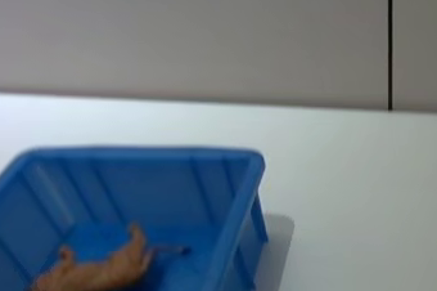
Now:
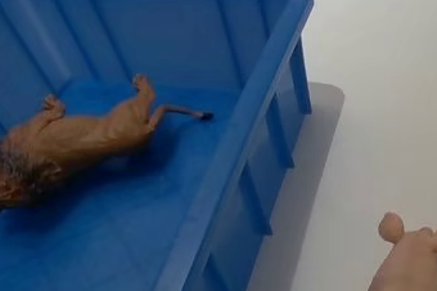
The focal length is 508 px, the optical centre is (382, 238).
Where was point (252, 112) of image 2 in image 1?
[221, 265]
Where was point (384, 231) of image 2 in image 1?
out of view
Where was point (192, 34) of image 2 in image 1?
[173, 189]
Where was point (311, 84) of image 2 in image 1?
[268, 216]
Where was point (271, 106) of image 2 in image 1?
[237, 247]
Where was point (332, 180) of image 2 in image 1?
out of view
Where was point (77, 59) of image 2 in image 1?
[82, 211]
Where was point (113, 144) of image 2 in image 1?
[116, 283]
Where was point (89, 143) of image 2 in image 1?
[97, 284]
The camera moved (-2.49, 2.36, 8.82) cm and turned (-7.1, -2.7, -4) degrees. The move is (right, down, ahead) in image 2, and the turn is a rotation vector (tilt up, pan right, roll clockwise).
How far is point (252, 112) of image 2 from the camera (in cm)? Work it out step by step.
Match in image 1: (221, 265)
Lens distortion: small
With the camera's turn undone = (221, 265) rotated by (7.1, 2.7, 4) degrees = (247, 192)
Shift in y = 192 - 112 = 80 px
Pixels from centre = 192 - 238 = -46 px
Depth = (focal length * move down - pixels from centre * move ahead) / shift = (508 * 2.36 - (-46) * 8.82) / 80 = (1198.88 - (-405.72)) / 80 = 1604.6 / 80 = 20.1 cm
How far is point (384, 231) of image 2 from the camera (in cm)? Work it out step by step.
Match in image 1: out of view, so can't triangulate
Depth by eye ≈ 21.1 cm
